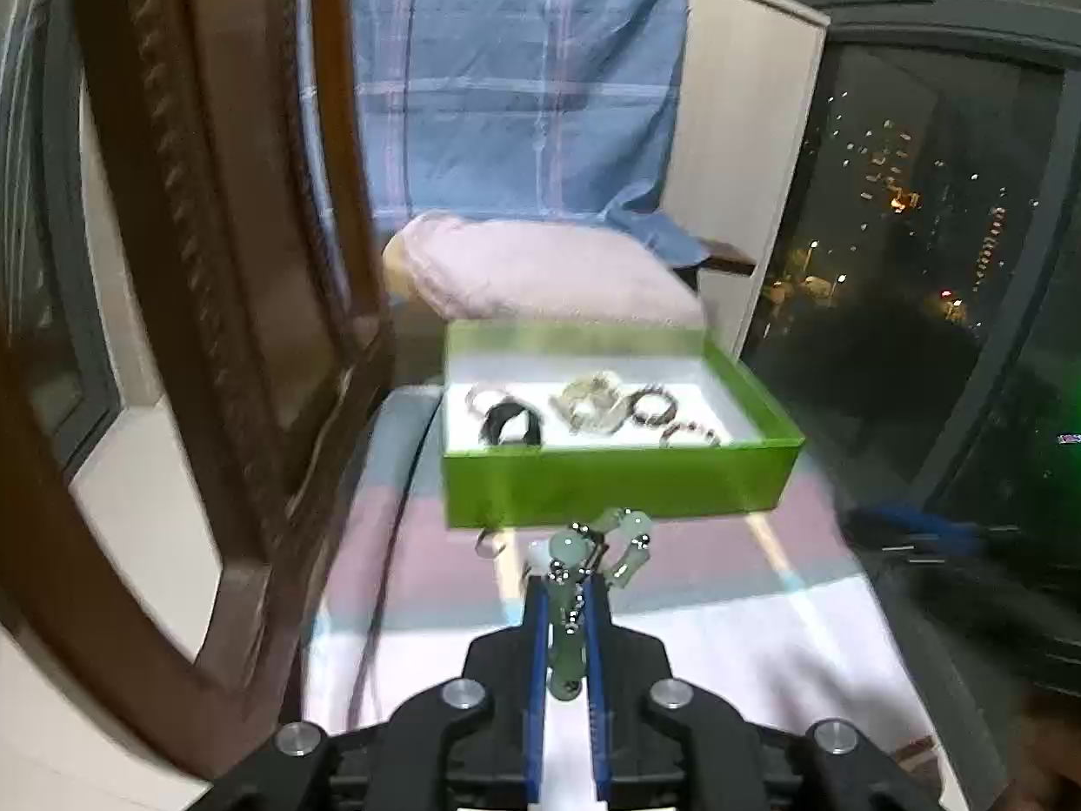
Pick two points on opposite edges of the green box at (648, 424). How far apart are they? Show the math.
True span ≈ 30.4 cm
Edge pixels: (447, 424), (793, 424)
Apparent span = 793 − 447 = 346 px
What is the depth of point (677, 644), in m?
0.323
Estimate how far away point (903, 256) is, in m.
0.868
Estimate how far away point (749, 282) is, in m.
1.342
